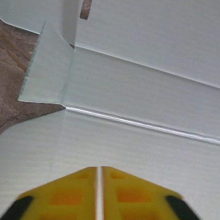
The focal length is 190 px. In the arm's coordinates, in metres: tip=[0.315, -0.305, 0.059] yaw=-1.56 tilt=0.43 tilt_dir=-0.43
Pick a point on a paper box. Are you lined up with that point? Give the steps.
Paper box: pixel (157, 90)
Going straight down, the gripper lands at: (87, 153)
Error right in the image ~ 0.049 m
Error up in the image ~ 0.042 m
Image right, in the arm's axes = (cos(yaw), sin(yaw)) = (cos(-1.56), sin(-1.56)) = (0.011, -1.000)
Image up, in the arm's axes = (-sin(yaw), cos(yaw)) = (1.000, 0.011)
Move = error right * image right + error up * image up = 0.049 * (0.011, -1.000) + 0.042 * (1.000, 0.011) = (0.043, -0.049) m
Target = tip + move = (0.315, -0.305) + (0.043, -0.049) = (0.358, -0.354) m
Distance to move = sqrt(0.043**2 + (-0.049)**2) = 0.065 m
Lined up (within 0.02 m)? 0.065 >= 0.02, so no
